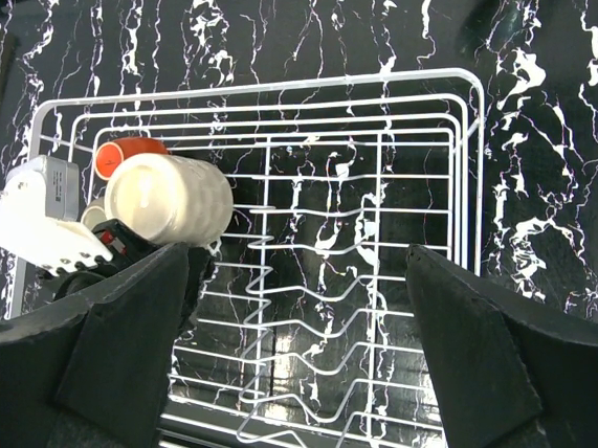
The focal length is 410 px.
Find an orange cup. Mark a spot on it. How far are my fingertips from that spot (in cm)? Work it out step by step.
Where the fingertips would meet: pixel (293, 254), depth ~ 14.9 cm
Orange cup: pixel (113, 152), depth ~ 40.0 cm
Forward = object depth - fingertip depth = 40.0 - 14.9 = 25.1 cm
Right of the fingertips ~ -17.9 cm
Down from the fingertips ~ -6.7 cm
Total distance = sqrt(forward**2 + right**2 + down**2) = sqrt(25.1**2 + (-17.9)**2 + (-6.7)**2) = 31.5 cm
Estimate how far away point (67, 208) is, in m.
0.248
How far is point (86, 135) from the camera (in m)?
0.522
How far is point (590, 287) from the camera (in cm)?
33.0
